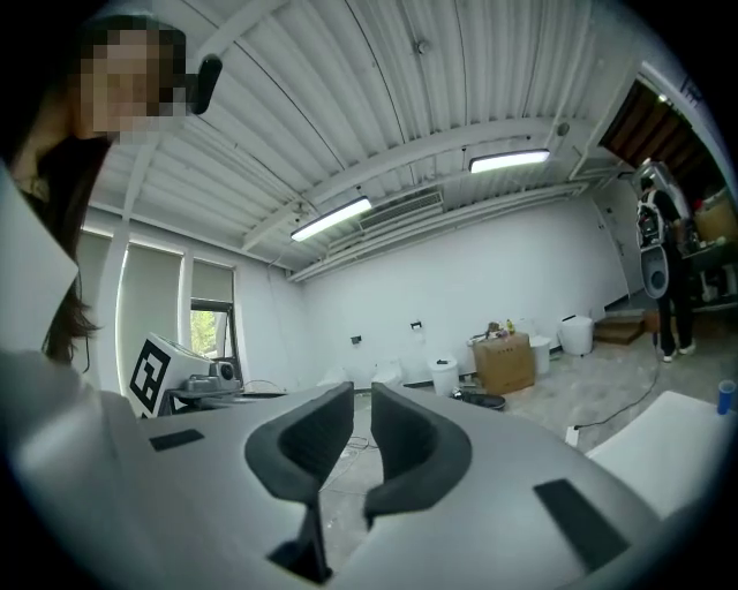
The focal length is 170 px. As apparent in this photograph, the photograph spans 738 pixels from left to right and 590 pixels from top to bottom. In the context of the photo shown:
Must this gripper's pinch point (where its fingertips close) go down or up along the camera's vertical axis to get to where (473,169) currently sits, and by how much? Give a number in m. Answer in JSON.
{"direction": "up", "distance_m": 1.441}

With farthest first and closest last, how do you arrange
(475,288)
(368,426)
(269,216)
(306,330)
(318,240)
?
(306,330) → (318,240) → (475,288) → (269,216) → (368,426)

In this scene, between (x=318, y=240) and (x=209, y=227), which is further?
(x=318, y=240)

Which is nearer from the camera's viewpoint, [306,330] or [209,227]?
[209,227]

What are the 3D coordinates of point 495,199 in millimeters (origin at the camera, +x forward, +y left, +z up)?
(2032, -1958, 1479)

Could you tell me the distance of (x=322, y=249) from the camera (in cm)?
323.4

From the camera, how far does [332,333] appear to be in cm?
334.6

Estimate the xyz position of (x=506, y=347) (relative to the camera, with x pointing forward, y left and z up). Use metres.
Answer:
(1.591, -1.595, -0.548)

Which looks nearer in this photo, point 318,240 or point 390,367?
point 390,367

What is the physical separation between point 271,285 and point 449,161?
336.4cm

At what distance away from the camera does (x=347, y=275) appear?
337.3 centimetres

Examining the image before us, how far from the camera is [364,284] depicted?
321.6 cm

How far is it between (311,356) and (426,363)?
7.203 ft

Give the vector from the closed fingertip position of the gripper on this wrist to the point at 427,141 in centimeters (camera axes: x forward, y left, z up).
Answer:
(122.6, -63.7, 163.5)

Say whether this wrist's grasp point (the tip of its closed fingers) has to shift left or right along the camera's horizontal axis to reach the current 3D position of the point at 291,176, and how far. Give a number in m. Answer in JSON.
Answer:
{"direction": "left", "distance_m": 0.781}

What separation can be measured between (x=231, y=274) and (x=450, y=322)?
3574mm

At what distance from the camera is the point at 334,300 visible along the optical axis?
3.419m

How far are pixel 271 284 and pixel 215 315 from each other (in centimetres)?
112.0

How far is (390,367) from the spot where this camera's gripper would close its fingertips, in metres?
2.617

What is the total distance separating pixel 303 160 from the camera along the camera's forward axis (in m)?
1.424

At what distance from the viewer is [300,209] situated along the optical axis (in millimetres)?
1639

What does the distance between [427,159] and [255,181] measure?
192.9 cm

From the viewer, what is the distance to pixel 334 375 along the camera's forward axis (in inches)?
110.04

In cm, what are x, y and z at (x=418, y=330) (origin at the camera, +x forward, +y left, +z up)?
(275.9, -88.0, -51.9)

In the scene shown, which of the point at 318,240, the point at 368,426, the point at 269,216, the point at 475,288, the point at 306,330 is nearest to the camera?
the point at 368,426

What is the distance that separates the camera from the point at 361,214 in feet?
8.067

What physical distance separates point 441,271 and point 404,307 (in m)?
0.859
